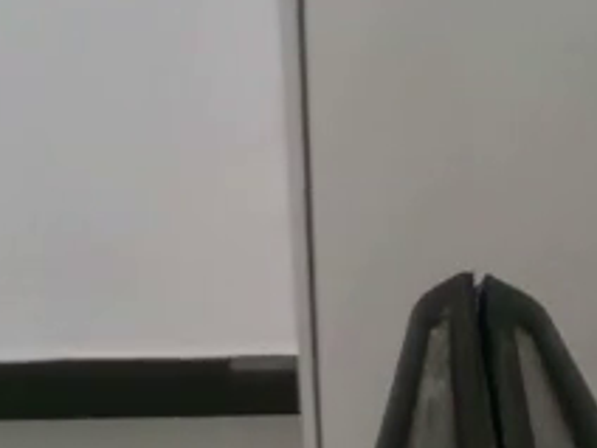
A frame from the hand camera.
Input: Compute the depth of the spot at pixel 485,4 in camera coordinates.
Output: 0.418 meters
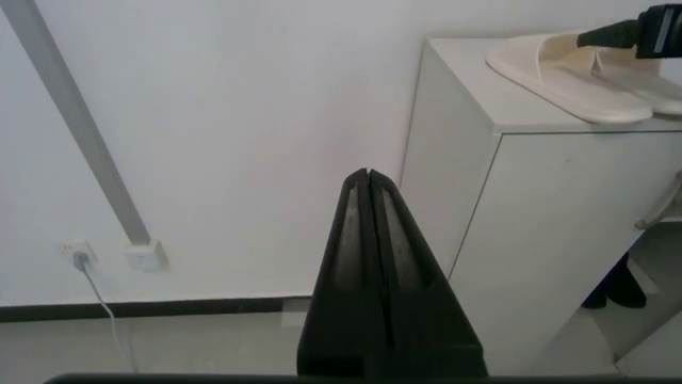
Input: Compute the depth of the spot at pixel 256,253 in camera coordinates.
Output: 0.720 meters
